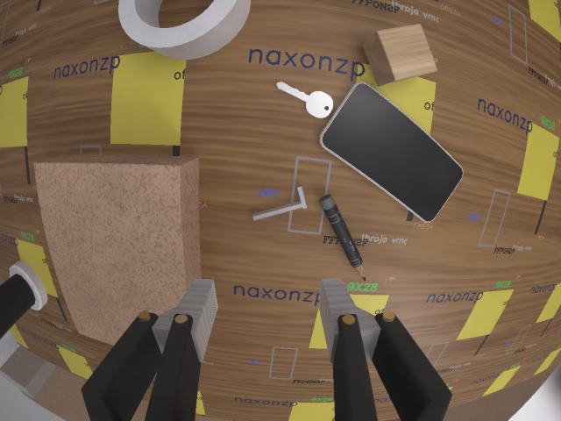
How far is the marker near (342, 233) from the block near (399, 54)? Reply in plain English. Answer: Roughly 16.7 centimetres in a straight line.
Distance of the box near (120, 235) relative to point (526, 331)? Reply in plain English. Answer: The distance is about 68.7 centimetres.
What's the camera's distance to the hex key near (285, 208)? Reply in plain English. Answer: I'd estimate 24.8 centimetres.
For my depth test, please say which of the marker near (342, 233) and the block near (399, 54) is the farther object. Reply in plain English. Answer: That's the marker.
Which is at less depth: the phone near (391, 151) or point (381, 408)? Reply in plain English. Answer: The phone near (391, 151) sits closer.
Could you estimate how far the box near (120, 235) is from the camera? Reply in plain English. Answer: Somewhere near 21.2 centimetres.
